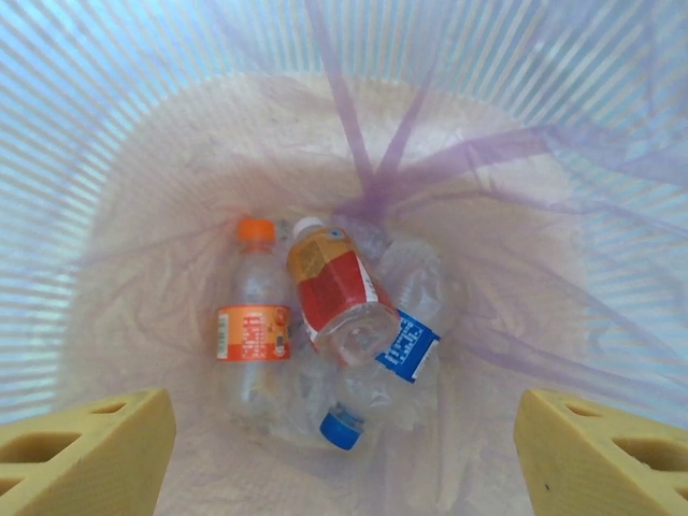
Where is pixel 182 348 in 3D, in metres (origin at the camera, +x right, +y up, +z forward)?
(-0.110, -0.064, 0.291)

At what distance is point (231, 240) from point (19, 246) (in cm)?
19.5

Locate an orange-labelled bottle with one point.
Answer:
(251, 328)

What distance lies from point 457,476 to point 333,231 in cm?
18.8

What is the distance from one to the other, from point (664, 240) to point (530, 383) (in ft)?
0.341

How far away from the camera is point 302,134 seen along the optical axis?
10.13 inches

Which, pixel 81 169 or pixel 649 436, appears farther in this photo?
pixel 81 169

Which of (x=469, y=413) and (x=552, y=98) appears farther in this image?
(x=469, y=413)

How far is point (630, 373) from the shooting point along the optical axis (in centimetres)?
15.1

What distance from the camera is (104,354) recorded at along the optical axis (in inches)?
8.40

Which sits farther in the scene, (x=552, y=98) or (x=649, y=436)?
(x=552, y=98)

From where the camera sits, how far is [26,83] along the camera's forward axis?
0.478 feet

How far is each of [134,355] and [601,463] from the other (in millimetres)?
237

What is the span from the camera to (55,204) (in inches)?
6.80

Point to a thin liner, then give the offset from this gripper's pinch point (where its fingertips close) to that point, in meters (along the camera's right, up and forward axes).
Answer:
(452, 183), offset (0.070, 0.080, 0.178)

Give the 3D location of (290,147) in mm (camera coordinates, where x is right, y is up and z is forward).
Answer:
(-33, 69, 272)

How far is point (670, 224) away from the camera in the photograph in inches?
5.46

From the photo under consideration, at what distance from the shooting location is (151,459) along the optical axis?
8.6 cm

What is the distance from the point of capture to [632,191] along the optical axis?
0.152 m
